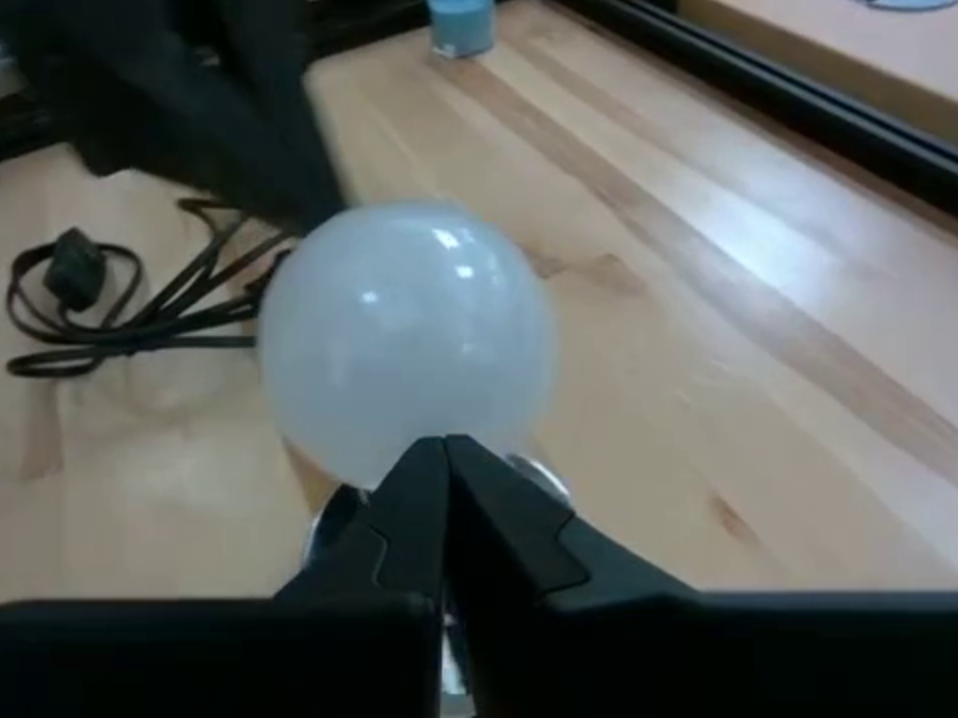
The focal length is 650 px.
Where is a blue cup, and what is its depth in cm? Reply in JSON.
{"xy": [453, 41], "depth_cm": 48.0}
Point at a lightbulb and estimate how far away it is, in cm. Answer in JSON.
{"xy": [405, 311], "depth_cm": 12.4}
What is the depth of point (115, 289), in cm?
35.8
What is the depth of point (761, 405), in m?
0.26
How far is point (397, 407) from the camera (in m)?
0.12
